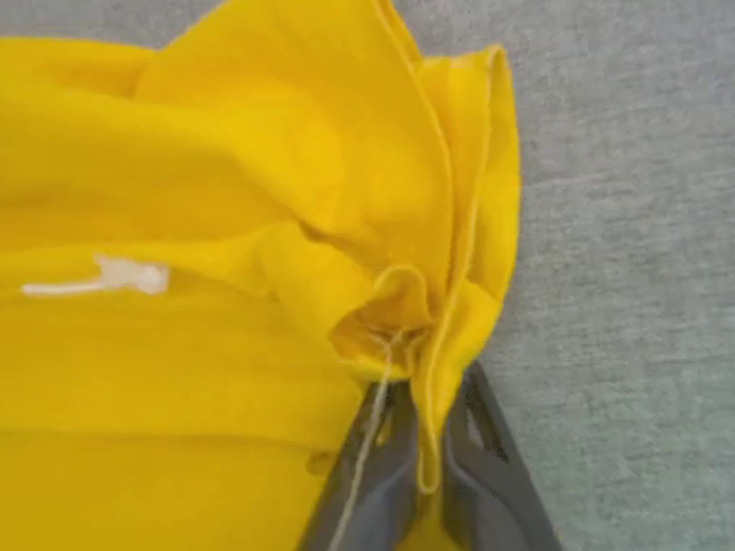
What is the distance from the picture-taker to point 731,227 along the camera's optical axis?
9.3 centimetres

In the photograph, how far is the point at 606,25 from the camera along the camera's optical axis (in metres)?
0.105

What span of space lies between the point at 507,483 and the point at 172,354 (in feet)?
0.224

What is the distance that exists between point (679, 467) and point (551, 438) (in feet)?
0.064

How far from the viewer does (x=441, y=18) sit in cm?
11.4

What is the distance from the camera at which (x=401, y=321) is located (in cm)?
9.5

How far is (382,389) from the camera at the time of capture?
90 mm

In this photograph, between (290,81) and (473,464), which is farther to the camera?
(290,81)

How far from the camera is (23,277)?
119mm

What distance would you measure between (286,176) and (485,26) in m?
0.046

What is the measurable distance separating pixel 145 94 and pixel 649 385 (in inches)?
4.10

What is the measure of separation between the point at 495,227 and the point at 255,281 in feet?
0.136

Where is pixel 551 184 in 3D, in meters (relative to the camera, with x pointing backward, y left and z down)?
(-0.102, -0.031, -0.015)

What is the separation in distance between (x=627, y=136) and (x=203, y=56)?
0.077 meters

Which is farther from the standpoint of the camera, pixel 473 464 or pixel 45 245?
pixel 45 245

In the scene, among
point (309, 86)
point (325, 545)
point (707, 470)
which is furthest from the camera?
point (309, 86)

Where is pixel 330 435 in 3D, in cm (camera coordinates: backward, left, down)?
(-10.1, 0.6, 2.7)

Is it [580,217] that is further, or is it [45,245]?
[45,245]

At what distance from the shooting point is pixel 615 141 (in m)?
0.100

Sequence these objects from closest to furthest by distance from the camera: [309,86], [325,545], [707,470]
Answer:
[325,545]
[707,470]
[309,86]

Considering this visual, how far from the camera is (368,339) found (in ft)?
0.311

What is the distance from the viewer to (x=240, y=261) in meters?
0.106

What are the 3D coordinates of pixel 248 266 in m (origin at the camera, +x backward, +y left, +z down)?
(-0.105, 0.020, -0.001)
